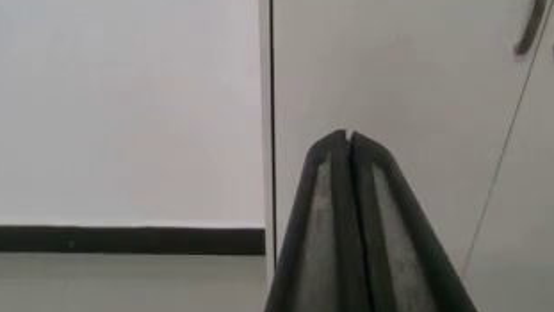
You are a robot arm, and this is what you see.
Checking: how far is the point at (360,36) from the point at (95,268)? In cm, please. 76.8 cm
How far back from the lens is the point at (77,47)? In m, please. 0.838 m
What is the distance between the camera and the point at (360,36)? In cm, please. 50.5 cm
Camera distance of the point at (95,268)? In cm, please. 108.0 cm
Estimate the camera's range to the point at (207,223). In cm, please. 106.1 cm
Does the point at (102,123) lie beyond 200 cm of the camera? no
